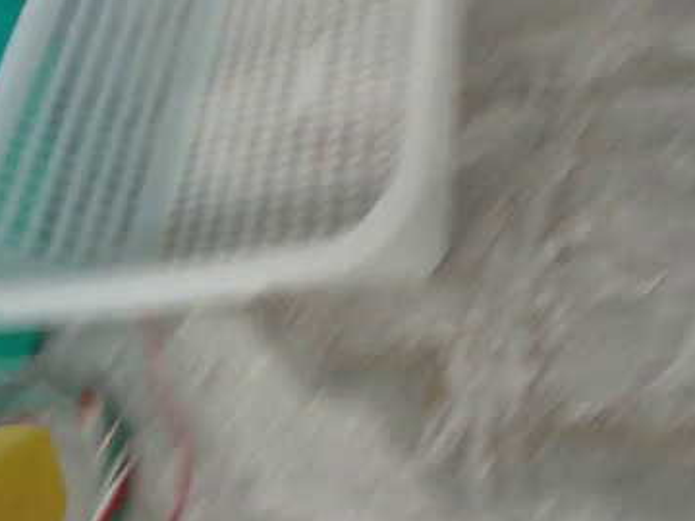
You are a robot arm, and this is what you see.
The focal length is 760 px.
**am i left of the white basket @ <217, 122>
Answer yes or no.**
No.

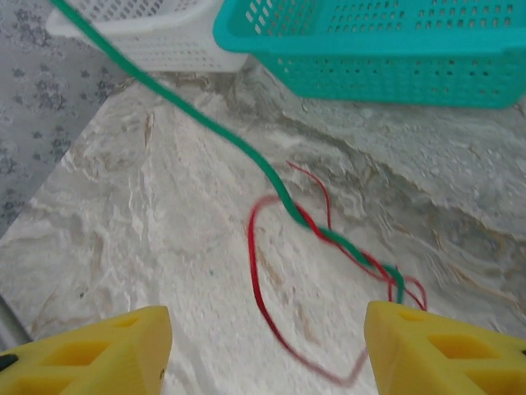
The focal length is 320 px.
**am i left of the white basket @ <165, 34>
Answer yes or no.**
No.

